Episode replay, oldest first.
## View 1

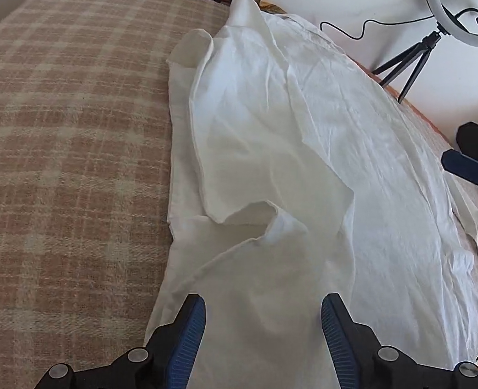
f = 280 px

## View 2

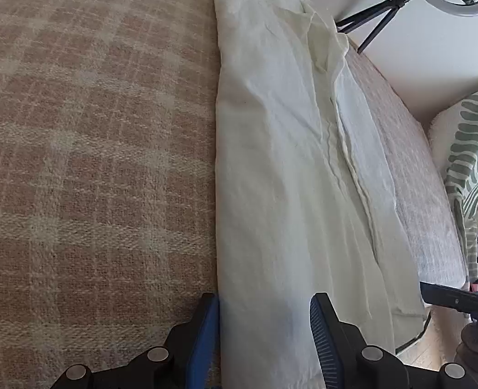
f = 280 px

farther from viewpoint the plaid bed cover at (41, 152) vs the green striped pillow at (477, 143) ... the green striped pillow
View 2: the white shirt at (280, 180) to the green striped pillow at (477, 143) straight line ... 100.3 centimetres
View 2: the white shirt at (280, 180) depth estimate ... 14.8 centimetres
